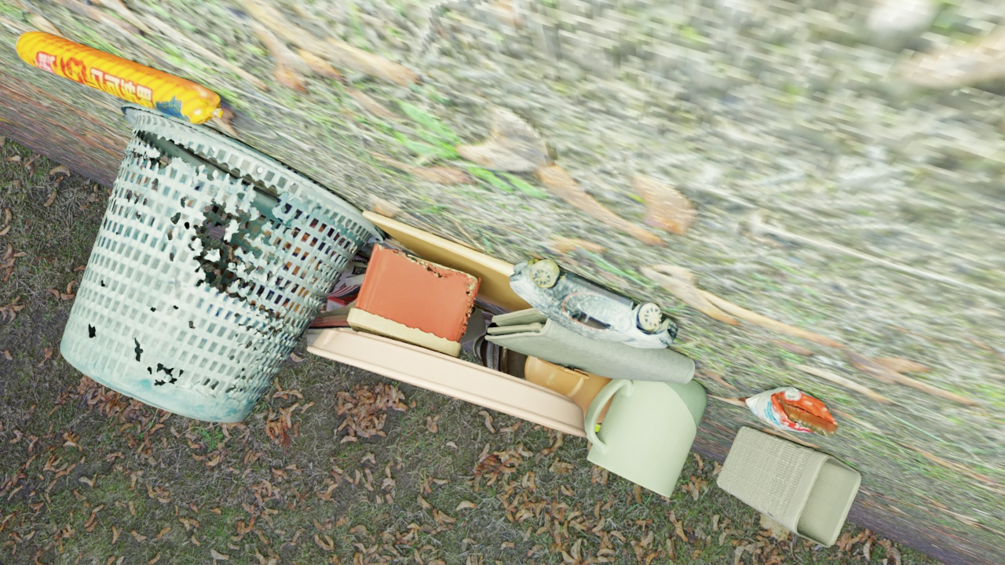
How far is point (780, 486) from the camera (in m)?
0.766
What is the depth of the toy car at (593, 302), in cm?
43.3
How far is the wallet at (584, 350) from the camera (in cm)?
55.3
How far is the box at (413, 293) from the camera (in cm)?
58.9
